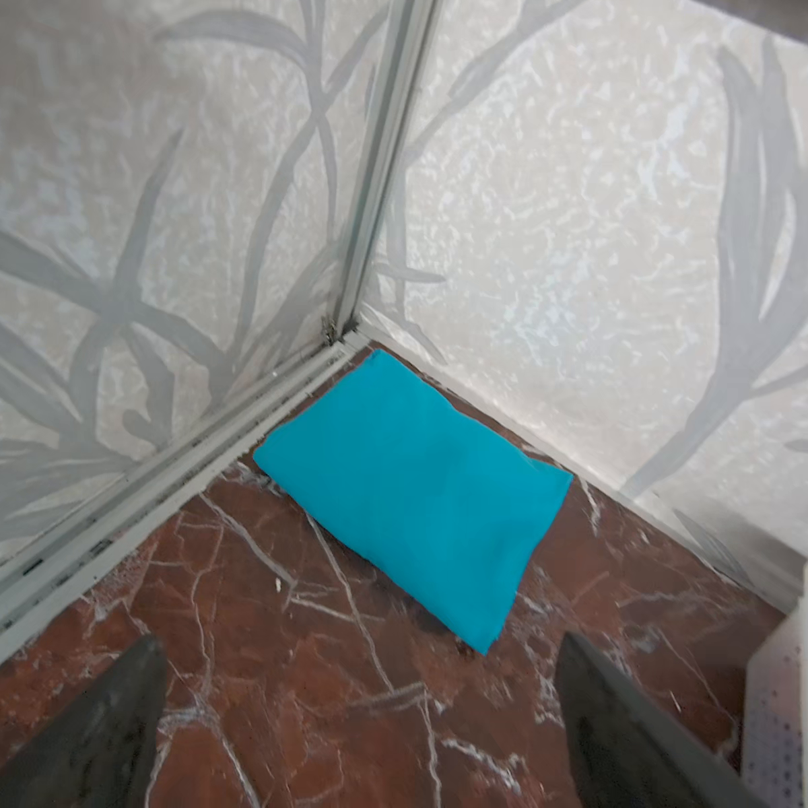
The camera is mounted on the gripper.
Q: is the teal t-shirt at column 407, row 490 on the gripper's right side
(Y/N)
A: Y
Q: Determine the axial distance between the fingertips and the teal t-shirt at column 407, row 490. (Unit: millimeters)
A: About 259 mm.
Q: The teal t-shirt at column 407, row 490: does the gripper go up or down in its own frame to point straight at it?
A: Down.
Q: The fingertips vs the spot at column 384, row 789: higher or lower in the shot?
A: Higher.
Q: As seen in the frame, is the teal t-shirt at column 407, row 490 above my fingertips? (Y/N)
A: Y.
